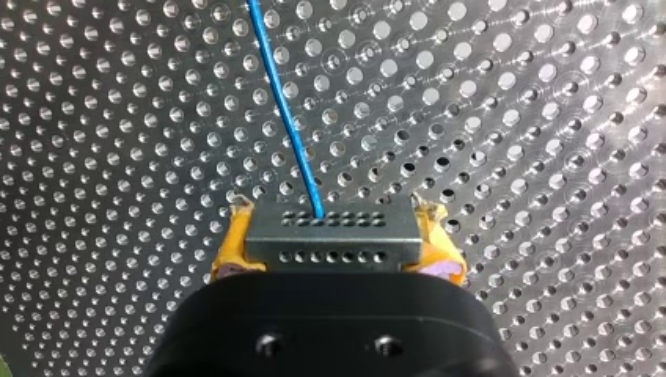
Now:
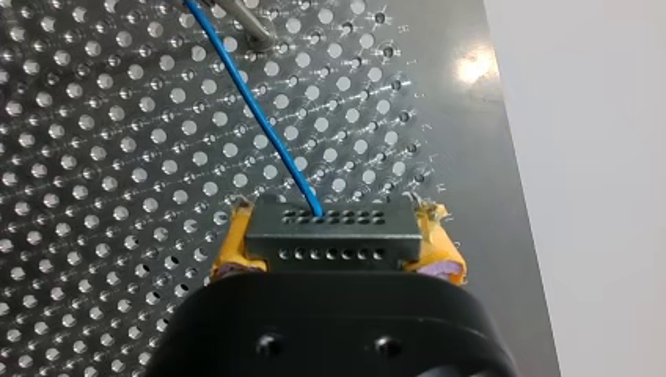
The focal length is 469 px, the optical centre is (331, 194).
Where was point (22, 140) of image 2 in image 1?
out of view
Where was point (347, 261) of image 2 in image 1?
moved
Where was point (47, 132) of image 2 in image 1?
out of view
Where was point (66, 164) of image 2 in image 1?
out of view
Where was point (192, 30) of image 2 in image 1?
out of view
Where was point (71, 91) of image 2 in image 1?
out of view
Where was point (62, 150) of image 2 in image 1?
out of view
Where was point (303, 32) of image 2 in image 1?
out of view
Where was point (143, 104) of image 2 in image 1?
out of view
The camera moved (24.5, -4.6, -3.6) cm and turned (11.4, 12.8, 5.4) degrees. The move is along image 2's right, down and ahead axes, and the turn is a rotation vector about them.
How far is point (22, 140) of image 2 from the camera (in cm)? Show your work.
In image 1: out of view, so can't triangulate
Depth ≈ 29.6 cm
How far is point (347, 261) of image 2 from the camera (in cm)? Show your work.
In image 1: it moved, so can't triangulate
Depth ≈ 11.5 cm
